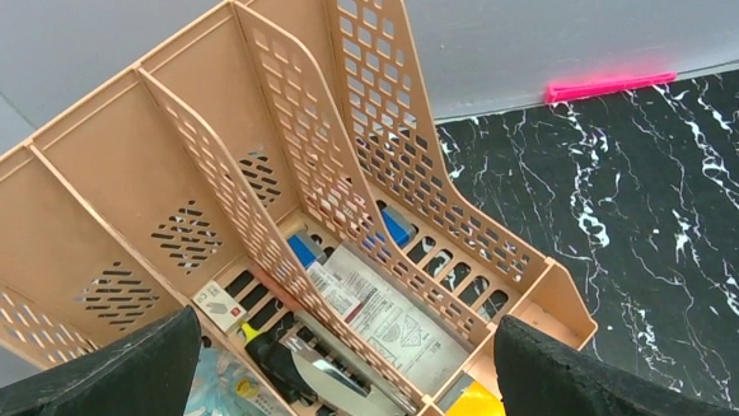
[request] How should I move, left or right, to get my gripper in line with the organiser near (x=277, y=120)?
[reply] Left
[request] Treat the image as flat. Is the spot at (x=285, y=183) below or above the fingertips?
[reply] Above
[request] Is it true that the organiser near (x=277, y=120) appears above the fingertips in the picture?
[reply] Yes
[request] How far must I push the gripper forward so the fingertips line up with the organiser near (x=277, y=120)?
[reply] 0.284 m
